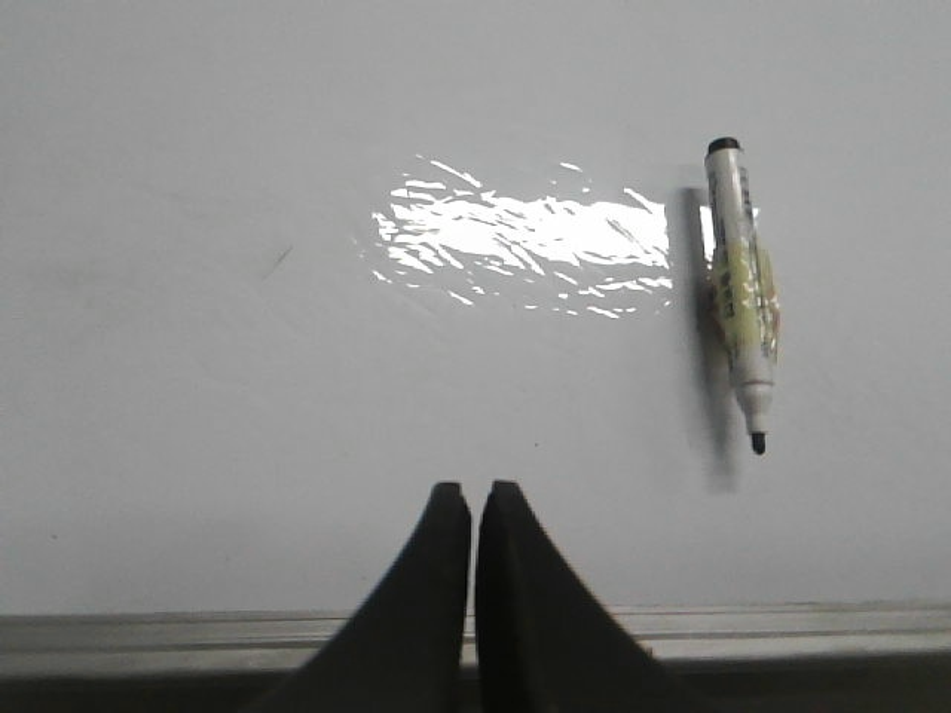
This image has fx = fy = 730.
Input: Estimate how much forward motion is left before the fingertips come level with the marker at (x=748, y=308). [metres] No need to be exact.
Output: 0.16 meters.
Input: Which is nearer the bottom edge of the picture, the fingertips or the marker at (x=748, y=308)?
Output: The fingertips.
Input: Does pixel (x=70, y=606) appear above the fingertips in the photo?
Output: No.
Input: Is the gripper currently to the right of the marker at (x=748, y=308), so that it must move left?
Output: No.
